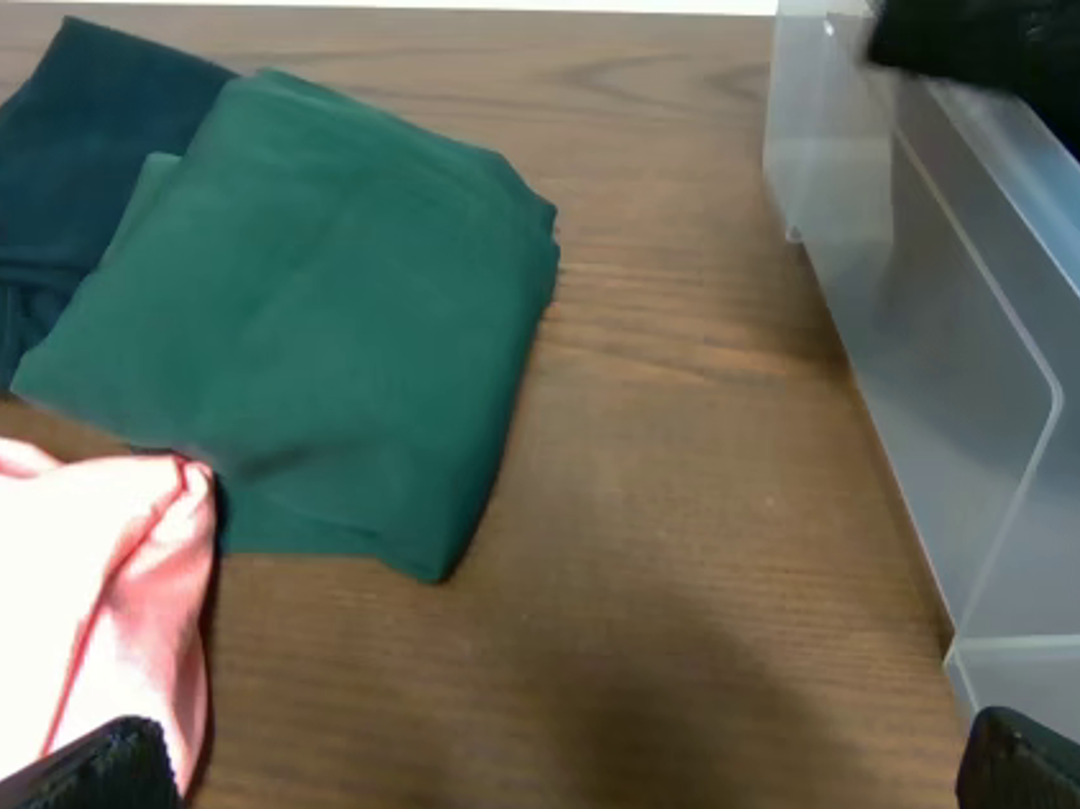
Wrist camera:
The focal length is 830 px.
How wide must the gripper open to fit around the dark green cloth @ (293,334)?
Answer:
Probably around 124 millimeters.
